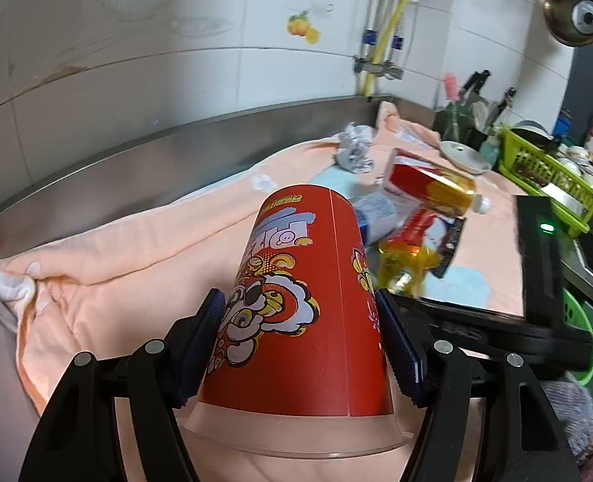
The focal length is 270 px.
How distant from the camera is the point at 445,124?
75.9 cm

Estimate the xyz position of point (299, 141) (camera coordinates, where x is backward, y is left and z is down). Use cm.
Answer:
(-52.7, -0.6, -20.5)

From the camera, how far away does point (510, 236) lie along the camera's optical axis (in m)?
0.430

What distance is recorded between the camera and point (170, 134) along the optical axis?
0.993 feet

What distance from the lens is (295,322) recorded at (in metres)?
0.081

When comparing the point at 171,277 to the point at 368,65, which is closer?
the point at 171,277

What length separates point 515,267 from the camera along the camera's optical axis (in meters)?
0.363

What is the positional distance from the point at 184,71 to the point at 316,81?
1.028 ft

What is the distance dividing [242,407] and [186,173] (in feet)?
1.161

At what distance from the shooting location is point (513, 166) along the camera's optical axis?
0.570m

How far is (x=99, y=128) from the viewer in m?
0.236

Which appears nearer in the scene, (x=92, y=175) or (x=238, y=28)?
(x=92, y=175)

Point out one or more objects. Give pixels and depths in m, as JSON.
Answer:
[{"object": "table", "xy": [159, 290], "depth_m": 0.264}, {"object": "red paper cup", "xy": [309, 290], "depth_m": 0.089}, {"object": "peach cloth", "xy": [132, 272], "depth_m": 0.272}, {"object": "crumpled grey wad", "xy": [353, 151], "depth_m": 0.484}]

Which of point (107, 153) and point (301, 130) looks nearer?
point (107, 153)

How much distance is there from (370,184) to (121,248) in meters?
0.435

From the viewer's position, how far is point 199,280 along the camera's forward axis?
0.285 metres

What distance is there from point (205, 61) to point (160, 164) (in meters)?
0.157

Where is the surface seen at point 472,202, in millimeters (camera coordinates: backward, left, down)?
(-336, -265, -54)
